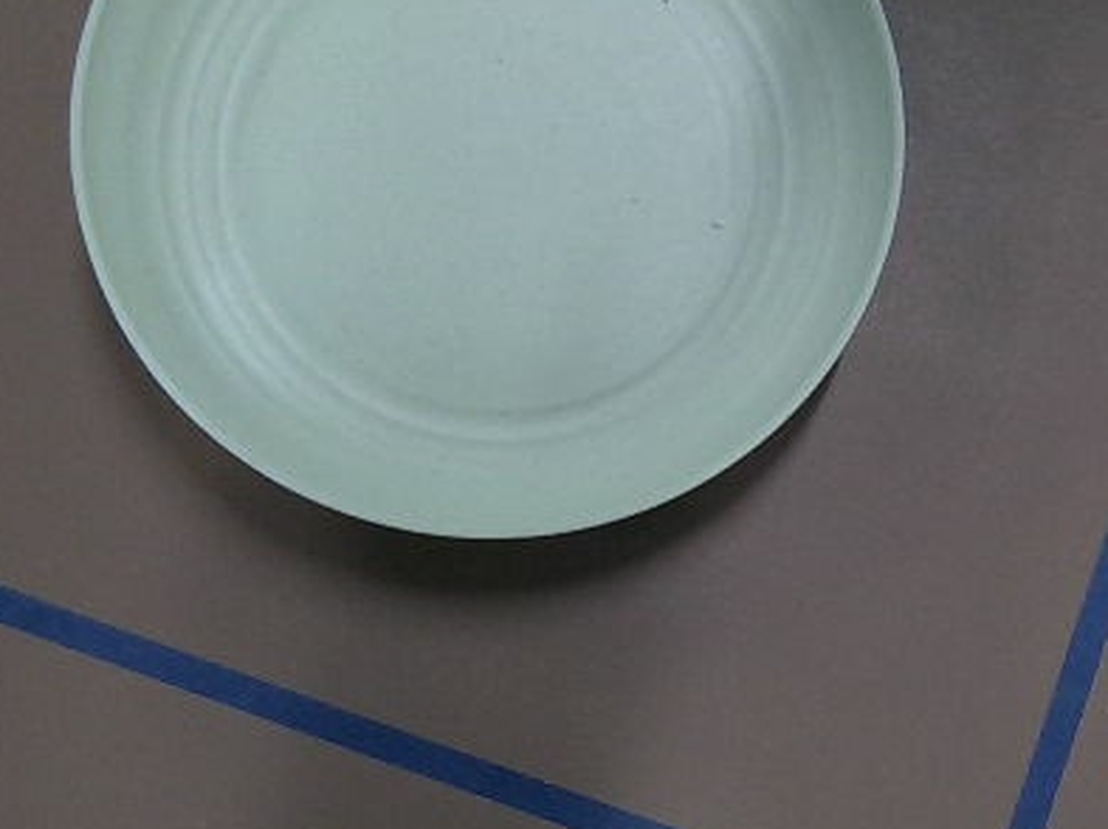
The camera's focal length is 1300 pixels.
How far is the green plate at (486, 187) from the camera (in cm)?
35.9
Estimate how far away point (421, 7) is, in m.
0.382
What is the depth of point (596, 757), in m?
0.379
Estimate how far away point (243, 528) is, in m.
0.380
